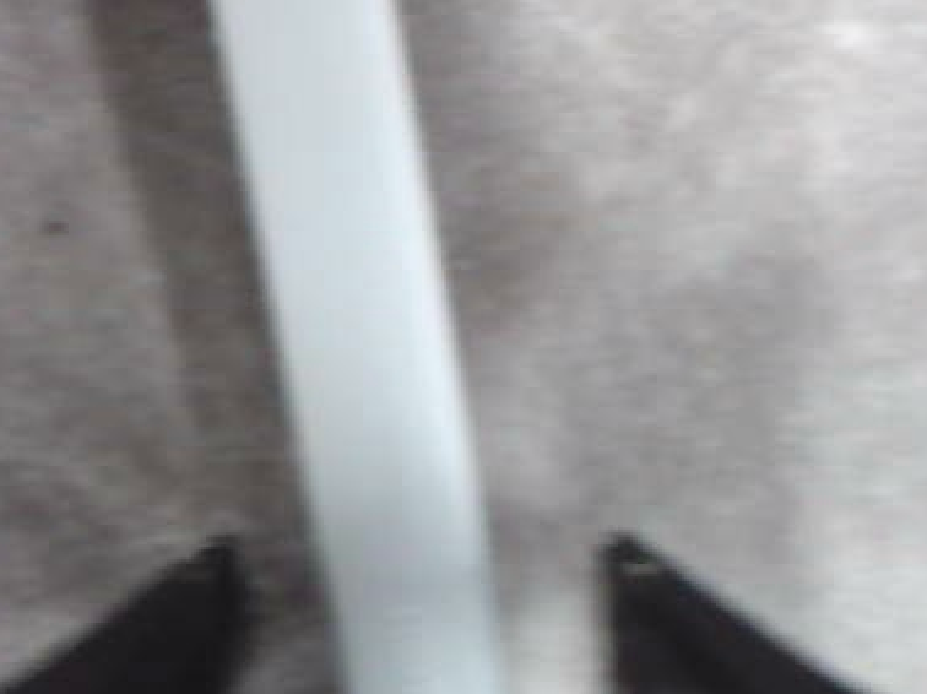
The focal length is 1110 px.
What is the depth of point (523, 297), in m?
0.14
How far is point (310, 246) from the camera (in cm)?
11.9
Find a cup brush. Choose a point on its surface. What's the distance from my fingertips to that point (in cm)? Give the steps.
Where the fingertips would meet: at (419, 575), depth: about 13.3 cm
Cup brush: at (356, 373), depth: about 12.1 cm
Ahead = object depth - fingertip depth = 12.1 - 13.3 = -1.2 cm
Right of the fingertips: about -0.7 cm
Down from the fingertips: about -2.4 cm
Straight-line distance = sqrt(ahead^2 + right^2 + down^2) = sqrt((-1.2)^2 + (-0.7)^2 + (-2.4)^2) = 2.8 cm
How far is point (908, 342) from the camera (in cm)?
14.2
